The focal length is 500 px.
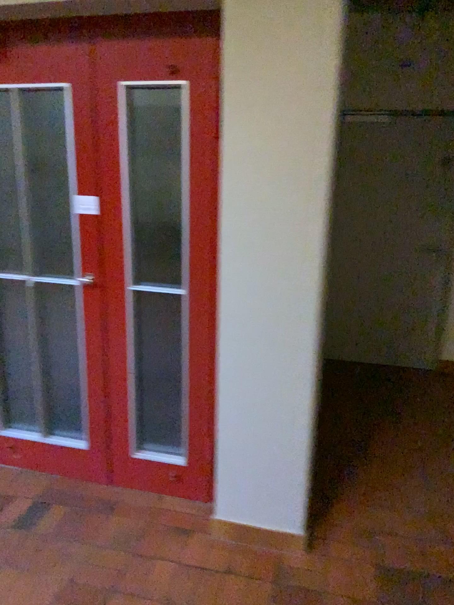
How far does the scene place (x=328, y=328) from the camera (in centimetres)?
436

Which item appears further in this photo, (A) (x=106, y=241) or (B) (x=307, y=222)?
(A) (x=106, y=241)

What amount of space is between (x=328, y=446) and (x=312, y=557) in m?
0.92

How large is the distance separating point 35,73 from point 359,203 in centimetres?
268

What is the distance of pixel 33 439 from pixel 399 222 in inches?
121

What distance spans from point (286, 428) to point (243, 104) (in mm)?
1286

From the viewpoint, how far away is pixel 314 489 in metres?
2.61

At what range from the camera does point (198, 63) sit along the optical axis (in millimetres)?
1997

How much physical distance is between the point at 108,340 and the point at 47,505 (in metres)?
0.86

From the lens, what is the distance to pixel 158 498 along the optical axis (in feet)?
8.23

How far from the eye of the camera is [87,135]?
7.19 ft

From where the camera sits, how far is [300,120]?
179 cm

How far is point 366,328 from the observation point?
14.1 ft

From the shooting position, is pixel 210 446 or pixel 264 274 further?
pixel 210 446

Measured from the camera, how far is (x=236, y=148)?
1854 millimetres

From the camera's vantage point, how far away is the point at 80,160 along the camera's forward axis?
7.29 feet

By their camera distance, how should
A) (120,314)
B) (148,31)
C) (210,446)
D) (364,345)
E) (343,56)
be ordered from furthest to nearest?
(364,345) > (343,56) > (120,314) > (210,446) > (148,31)

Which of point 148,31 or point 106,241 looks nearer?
point 148,31

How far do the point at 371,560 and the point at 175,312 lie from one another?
1.37m

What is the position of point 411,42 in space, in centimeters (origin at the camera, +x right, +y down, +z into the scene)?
(137, -187, 371)

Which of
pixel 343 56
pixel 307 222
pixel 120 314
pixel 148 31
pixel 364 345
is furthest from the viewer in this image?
pixel 364 345

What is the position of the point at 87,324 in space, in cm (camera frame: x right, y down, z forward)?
(-67, 13, 242)

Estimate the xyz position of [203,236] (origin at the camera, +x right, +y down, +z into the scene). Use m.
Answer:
(-0.09, -0.25, 2.09)
